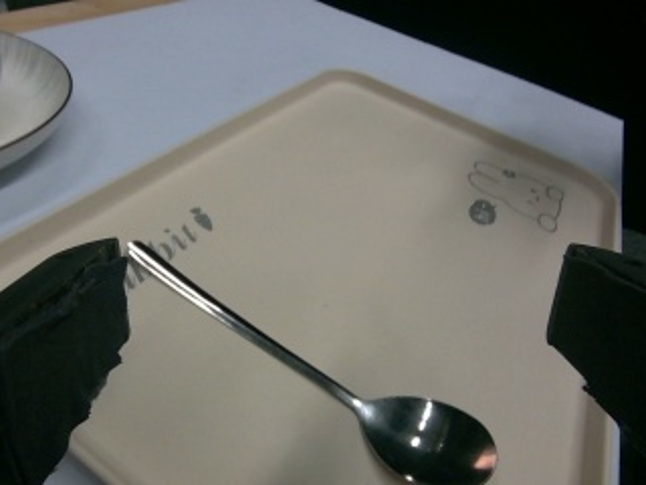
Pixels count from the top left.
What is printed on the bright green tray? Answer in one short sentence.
The tray is beige, not bright green, and it has a rabbit drawing and some lettering printed on it.

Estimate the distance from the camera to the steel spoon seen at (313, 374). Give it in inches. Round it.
8 inches

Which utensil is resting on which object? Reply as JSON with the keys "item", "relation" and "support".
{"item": "spoon", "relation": "on", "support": "tray"}

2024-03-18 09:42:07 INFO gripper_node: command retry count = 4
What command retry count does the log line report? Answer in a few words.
4 retries

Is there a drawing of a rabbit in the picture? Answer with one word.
Yes

